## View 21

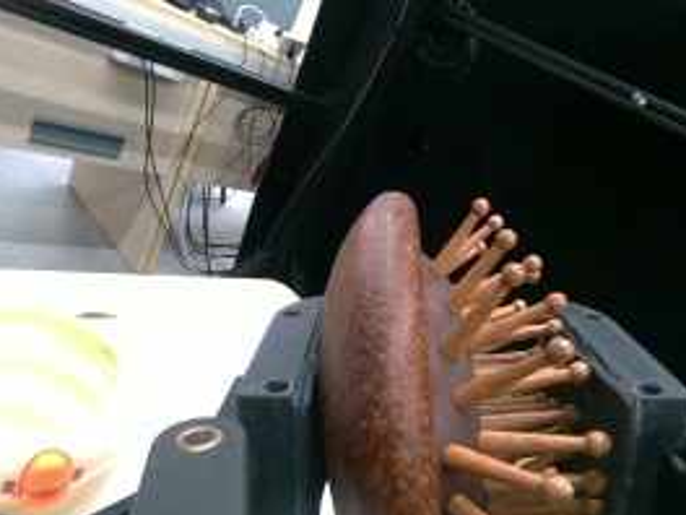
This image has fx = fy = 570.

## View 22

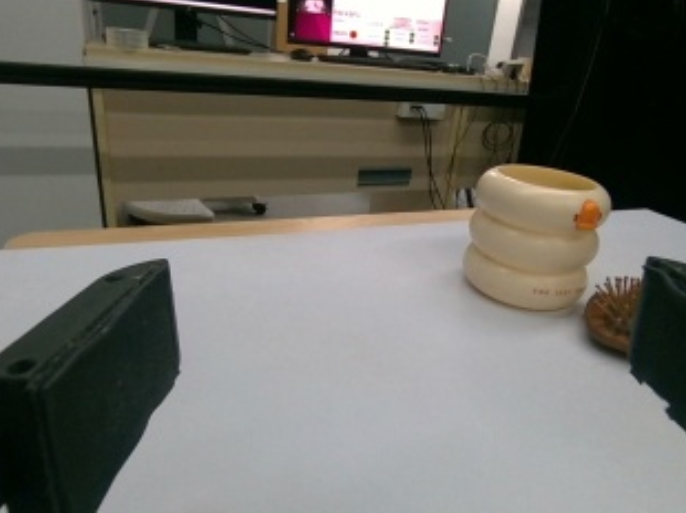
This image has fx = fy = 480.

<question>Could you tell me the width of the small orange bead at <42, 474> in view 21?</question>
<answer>1.8 centimeters</answer>
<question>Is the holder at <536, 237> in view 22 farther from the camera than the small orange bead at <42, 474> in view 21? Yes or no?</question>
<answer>yes</answer>
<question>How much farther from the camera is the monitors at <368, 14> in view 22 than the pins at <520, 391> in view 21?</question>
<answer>169.4 centimeters</answer>
